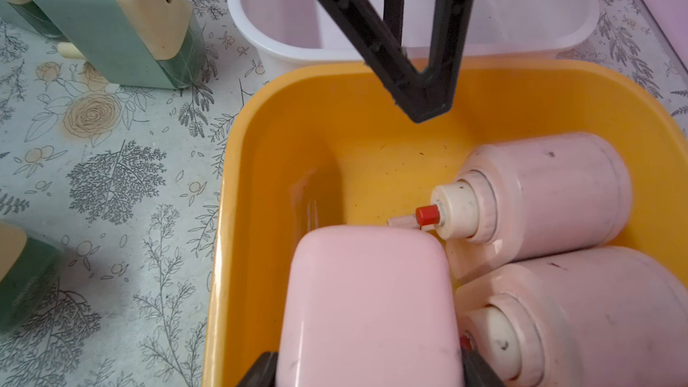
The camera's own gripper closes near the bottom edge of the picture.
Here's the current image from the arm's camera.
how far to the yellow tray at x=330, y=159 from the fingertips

About 14.5 cm.

